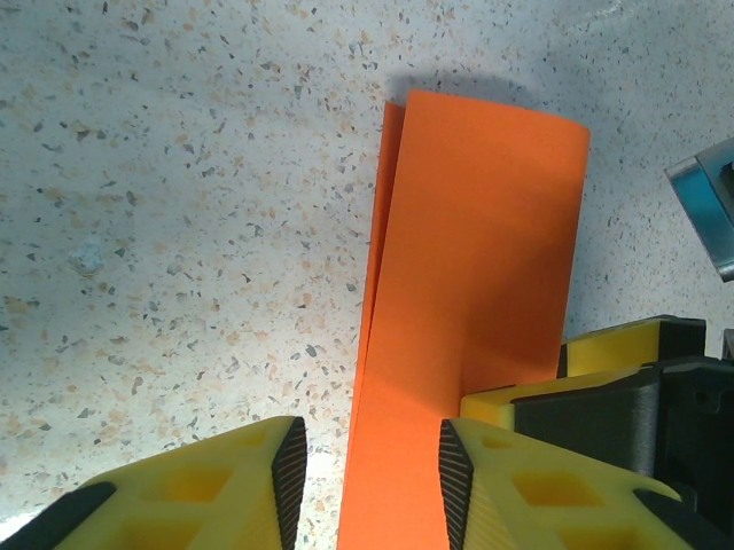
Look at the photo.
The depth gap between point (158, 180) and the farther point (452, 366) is 4.7 cm.
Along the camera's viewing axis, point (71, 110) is 11.1 cm out.
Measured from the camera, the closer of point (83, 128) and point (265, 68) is point (83, 128).
